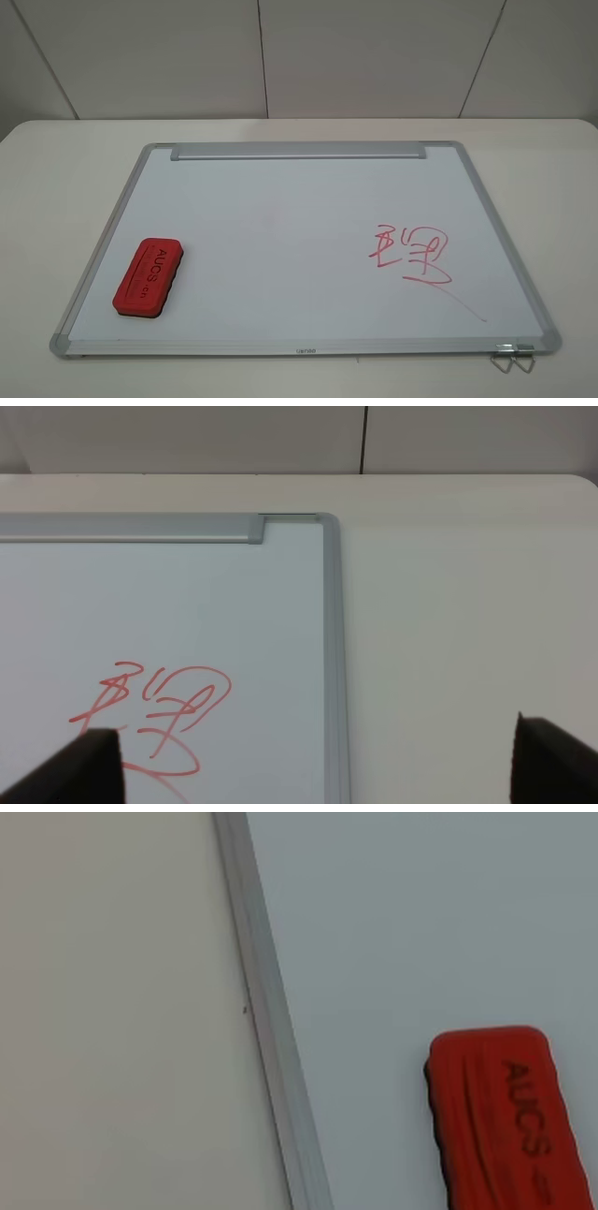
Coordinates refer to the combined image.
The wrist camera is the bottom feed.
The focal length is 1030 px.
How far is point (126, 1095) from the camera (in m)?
0.472
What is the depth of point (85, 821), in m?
0.570
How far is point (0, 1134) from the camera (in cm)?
45.4
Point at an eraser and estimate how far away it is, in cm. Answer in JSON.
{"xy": [512, 1142], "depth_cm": 44.3}
